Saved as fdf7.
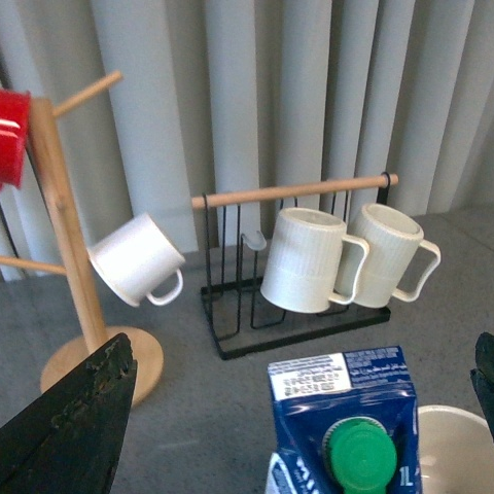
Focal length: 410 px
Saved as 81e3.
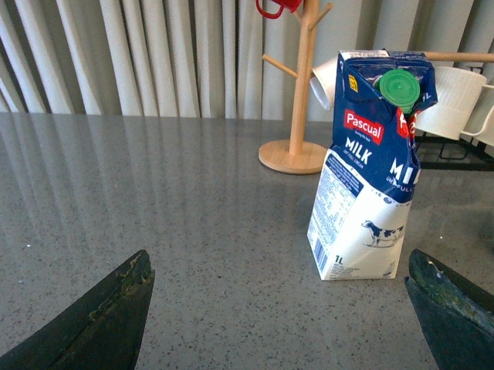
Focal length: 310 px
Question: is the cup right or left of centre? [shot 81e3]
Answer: right

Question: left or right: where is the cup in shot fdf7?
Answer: left

